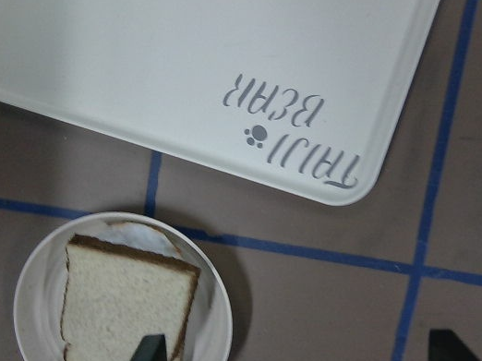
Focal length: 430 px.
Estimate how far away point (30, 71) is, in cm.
38.9
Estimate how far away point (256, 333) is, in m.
0.398
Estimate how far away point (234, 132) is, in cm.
37.8
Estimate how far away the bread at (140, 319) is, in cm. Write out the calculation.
Actual span: about 10.7 cm
Edge pixels: (63, 305), (186, 328)
Span in the image = sqrt((186 - 63)^2 + (328 - 305)^2) = 125 px
Depth = focal length * actual span / span in the image = 430 * 10.7 / 125 = 36.8 cm
